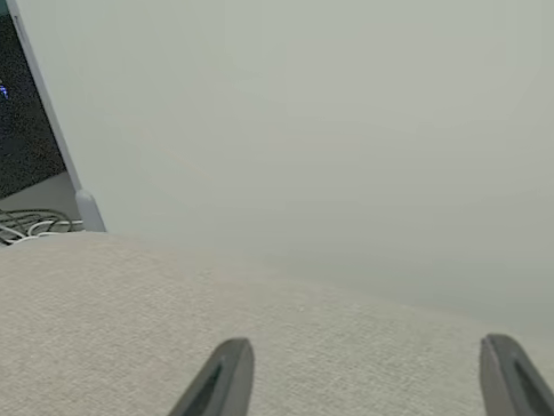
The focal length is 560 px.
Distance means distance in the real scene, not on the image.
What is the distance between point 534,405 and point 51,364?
13.00 inches

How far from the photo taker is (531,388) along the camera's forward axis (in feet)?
0.28

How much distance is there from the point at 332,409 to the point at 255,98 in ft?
1.47

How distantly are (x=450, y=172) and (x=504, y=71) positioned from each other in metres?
0.11

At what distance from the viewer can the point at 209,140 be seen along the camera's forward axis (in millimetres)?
744

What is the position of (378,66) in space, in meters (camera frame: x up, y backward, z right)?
(0.134, -0.546, 0.098)

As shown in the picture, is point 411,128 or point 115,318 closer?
point 115,318

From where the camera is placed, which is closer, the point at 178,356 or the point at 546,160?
the point at 178,356

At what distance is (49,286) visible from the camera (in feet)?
1.50

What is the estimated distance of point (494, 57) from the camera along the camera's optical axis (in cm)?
46.9

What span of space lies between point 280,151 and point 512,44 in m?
0.29

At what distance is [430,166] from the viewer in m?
0.55

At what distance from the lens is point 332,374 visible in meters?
0.31

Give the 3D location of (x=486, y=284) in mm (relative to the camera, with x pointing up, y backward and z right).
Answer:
(-77, -553, 213)

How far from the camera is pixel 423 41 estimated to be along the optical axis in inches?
19.93

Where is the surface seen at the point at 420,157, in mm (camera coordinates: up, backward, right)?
(50, -550, 142)

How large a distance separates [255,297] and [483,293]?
276mm

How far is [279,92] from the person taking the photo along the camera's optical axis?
0.64 meters

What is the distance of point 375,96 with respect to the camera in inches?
22.04

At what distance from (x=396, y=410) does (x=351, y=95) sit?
371 mm
